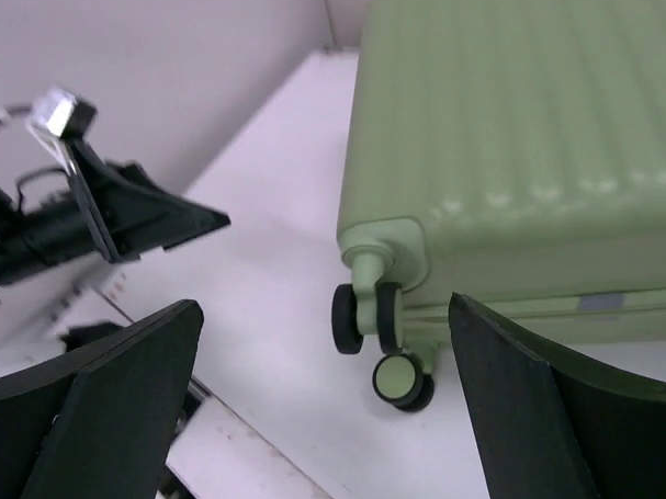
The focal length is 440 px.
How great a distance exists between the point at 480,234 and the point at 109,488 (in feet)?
0.894

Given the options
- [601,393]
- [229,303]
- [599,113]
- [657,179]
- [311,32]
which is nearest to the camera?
[601,393]

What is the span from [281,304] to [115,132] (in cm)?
46.0

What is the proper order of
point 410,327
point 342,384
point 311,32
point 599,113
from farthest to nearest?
point 311,32 → point 342,384 → point 410,327 → point 599,113

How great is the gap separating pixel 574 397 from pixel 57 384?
8.9 centimetres

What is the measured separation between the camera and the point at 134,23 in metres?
0.737

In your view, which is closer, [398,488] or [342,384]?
[398,488]

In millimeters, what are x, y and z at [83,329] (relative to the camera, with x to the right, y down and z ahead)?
(-310, 100, 539)

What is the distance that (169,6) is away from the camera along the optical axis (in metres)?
0.766

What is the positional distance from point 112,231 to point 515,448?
1.129 feet

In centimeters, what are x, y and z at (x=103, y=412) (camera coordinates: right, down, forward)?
(-4.7, 3.4, 8.9)

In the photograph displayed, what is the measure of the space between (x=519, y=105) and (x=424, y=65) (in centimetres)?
11.3

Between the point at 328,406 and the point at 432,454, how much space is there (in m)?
0.133

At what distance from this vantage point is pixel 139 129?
0.817 m

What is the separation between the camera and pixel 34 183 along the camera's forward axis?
0.722 metres

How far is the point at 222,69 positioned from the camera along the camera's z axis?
889 millimetres

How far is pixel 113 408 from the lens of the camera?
0.093 m

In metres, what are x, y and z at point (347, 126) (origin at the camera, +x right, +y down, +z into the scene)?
(0.026, -0.229, 0.806)

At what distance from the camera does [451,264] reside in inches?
12.91

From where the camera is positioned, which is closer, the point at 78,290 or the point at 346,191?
the point at 346,191

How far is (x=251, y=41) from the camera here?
914 millimetres

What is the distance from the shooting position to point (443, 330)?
41.8 cm

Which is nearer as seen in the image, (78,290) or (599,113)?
(599,113)
